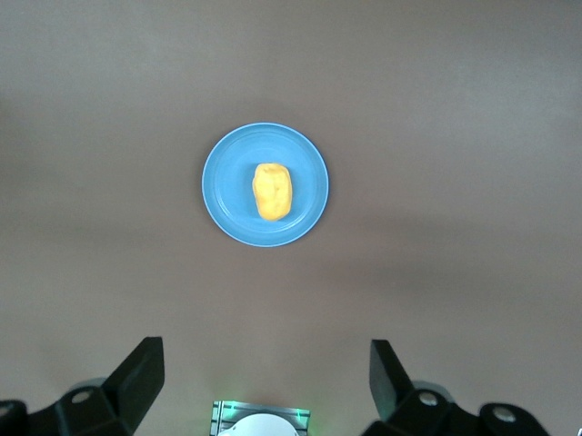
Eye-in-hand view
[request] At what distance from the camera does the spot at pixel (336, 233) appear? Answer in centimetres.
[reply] 60.3
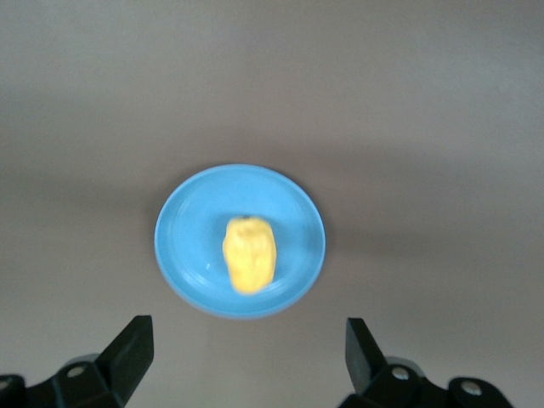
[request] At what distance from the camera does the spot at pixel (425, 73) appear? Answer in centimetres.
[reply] 34.3
